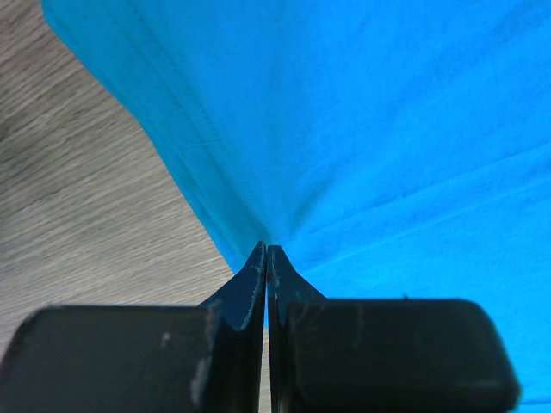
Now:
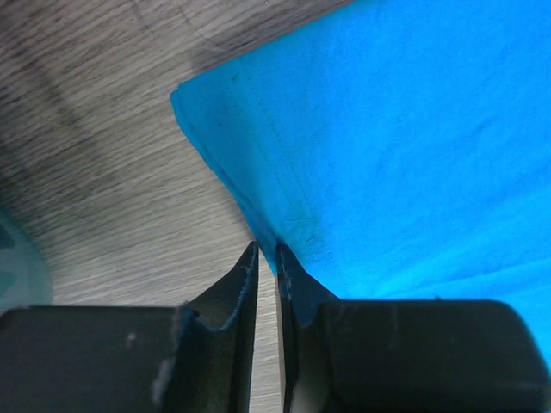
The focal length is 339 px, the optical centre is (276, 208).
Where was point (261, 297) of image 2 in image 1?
[193, 242]
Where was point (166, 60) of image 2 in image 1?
out of view
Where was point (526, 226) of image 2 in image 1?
[440, 138]
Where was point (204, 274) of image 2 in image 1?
[132, 219]
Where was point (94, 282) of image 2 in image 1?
[28, 237]
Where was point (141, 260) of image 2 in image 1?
[69, 207]
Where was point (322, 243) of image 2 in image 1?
[240, 172]
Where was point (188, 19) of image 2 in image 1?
out of view
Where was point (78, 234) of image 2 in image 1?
[3, 181]
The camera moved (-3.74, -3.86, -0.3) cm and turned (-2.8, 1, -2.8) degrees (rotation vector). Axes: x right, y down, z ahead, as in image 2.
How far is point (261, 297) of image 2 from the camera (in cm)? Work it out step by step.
Same point in image 1: (193, 242)
Lens distortion: small
Corrected for the turn = (193, 242) rotated by (2.8, -1, 2.8) degrees = (186, 221)
Disparity in y = 221 − 297 = -76 px
Pixels from centre = 221 − 208 = 13 px
Depth = (focal length × move down − pixels from centre × move ahead) ÷ disparity = (339 × (-3.86) − 13 × (-0.3)) ÷ (-76) = (-1308.54 − (-3.9)) ÷ (-76) = -1304.64 ÷ (-76) = 17.2 cm
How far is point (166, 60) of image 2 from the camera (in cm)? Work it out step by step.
Same point in image 1: out of view, so can't triangulate
Estimated depth ≈ 11.1 cm
